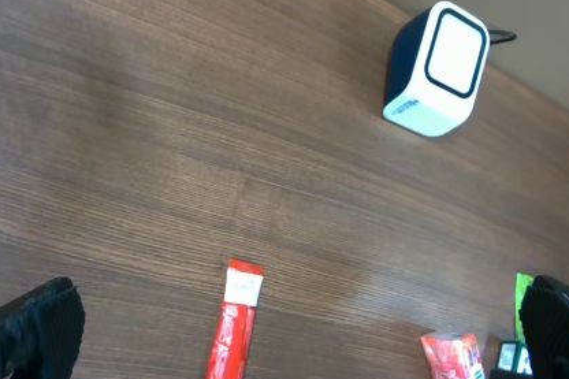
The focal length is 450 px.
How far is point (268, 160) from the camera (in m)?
0.411
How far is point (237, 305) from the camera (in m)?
0.357
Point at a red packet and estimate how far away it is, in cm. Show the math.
Pixel: (229, 355)
Opposite edges: (219, 323), (252, 330)
Apparent size = √((252 − 219)² + (330 − 323)²) = 34 px
True size ≈ 2.8 cm
Distance = focal length × true size ÷ apparent size = 450 × 2.8 ÷ 34 = 37.1 cm
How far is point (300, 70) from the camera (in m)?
0.460
